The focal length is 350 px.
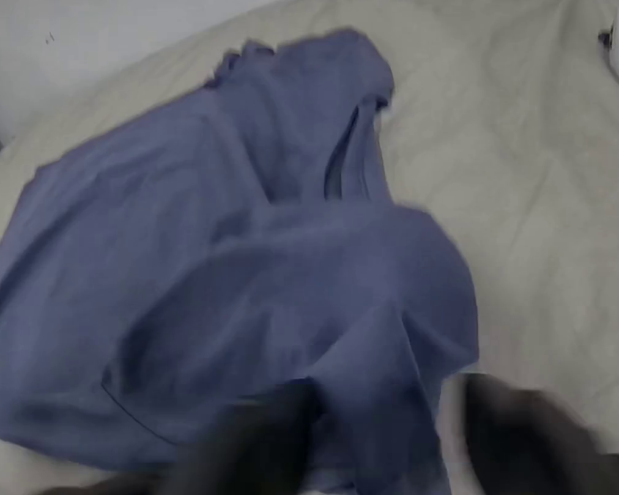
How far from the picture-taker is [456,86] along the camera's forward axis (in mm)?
277

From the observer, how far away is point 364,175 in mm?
242

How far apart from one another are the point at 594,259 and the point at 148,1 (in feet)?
4.35

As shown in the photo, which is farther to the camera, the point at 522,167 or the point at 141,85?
the point at 141,85

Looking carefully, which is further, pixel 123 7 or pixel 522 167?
pixel 123 7

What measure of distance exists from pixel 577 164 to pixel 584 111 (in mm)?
75

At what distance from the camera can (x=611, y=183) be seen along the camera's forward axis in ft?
0.55

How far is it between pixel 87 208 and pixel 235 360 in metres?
0.30

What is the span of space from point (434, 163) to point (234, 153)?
0.17 meters

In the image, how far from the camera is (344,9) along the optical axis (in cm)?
53.6

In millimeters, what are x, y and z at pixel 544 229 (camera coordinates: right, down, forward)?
(136, -10, 170)

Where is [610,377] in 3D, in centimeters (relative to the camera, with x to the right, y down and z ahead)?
(13.7, 6.6, 11.3)

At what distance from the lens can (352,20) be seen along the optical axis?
478mm

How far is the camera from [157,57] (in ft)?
2.83

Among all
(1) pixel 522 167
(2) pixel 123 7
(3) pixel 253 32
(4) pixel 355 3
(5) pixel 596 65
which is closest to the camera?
(1) pixel 522 167

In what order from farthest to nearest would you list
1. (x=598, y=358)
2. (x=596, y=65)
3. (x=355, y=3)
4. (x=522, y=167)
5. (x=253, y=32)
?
(x=253, y=32)
(x=355, y=3)
(x=596, y=65)
(x=522, y=167)
(x=598, y=358)

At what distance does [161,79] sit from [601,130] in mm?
705

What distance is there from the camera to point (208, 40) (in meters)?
0.74

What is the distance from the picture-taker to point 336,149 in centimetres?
26.1

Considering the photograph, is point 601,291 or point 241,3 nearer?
point 601,291

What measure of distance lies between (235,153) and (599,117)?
319 mm

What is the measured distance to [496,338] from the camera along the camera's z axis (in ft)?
0.50

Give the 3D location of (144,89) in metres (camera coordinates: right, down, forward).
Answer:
(-0.344, -0.301, 0.610)
